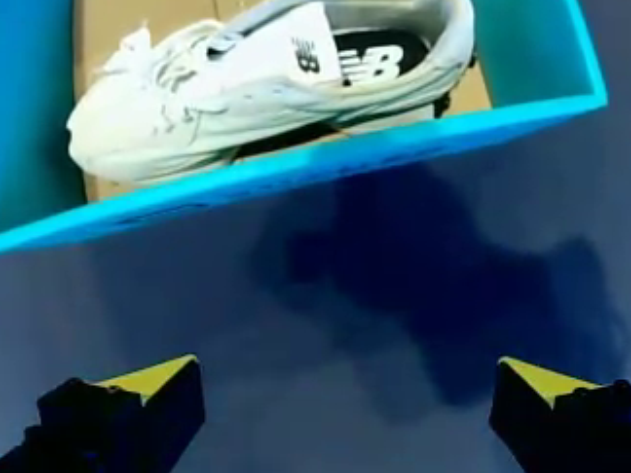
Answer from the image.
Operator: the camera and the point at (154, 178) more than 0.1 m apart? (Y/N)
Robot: Y
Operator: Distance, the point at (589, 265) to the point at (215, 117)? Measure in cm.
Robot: Taking depth into account, the point at (589, 265) and the point at (215, 117) are 34.1 cm apart.
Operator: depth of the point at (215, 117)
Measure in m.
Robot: From where the picture was taken, the point at (215, 117) is about 0.221 m away.
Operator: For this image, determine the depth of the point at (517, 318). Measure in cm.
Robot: Looking through the camera, the point at (517, 318) is about 32.4 cm away.
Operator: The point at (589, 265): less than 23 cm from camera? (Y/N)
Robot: N
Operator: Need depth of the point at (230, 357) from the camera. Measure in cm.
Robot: The point at (230, 357) has a depth from the camera of 32.9 cm.
